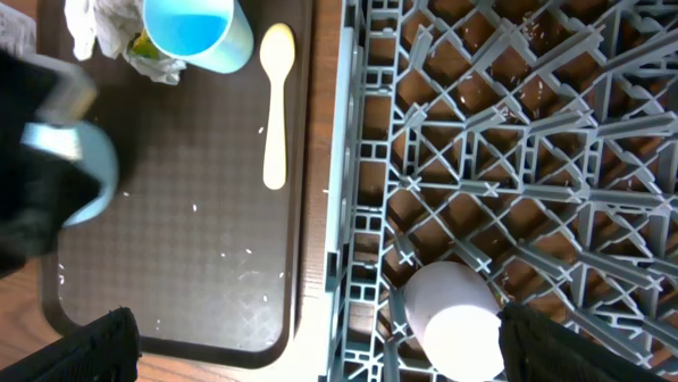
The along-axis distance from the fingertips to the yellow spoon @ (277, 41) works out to thirty-one centimetres.
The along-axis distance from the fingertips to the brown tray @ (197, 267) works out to twenty-six centimetres.
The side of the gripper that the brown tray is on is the left.
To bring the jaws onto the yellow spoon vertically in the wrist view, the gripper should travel seven centimetres up.
